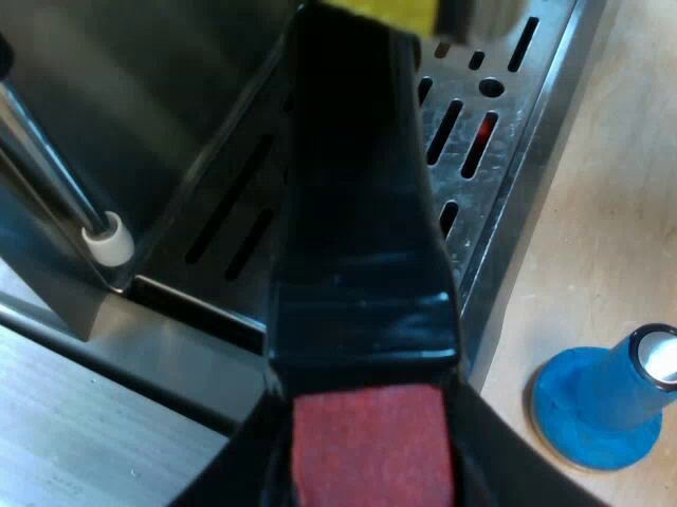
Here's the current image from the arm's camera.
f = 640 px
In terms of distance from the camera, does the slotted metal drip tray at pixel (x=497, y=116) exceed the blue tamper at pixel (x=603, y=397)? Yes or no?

Yes.

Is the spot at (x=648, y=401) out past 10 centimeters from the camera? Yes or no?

Yes.

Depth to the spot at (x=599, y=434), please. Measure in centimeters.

Roughly 24.8 centimeters.

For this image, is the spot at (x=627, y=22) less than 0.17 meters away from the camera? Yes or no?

No.

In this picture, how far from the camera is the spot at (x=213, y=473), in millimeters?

73 millimeters or so.

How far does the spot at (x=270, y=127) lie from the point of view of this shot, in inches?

Roughly 10.4 inches.

